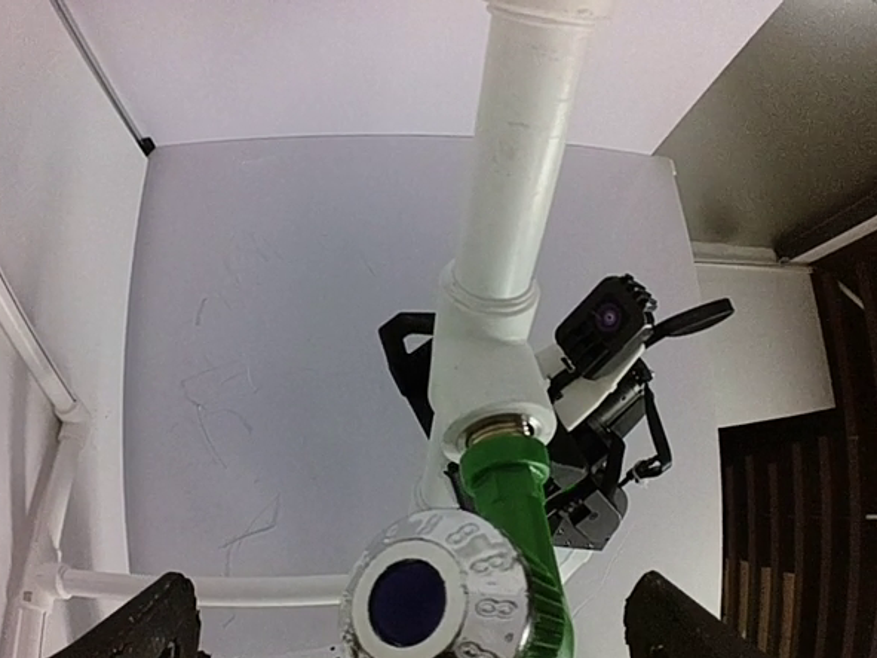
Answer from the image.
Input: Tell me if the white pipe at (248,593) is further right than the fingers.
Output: nope
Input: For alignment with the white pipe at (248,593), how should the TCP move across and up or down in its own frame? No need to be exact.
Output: 14 centimeters to the left; 24 centimeters down
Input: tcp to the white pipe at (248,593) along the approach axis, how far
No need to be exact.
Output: 18 centimeters
